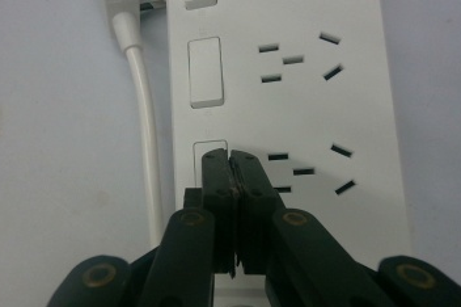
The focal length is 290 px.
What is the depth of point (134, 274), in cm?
6.2
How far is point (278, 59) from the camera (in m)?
0.114
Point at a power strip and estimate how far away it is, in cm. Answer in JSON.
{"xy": [283, 95], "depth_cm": 11.3}
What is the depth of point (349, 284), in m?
0.051
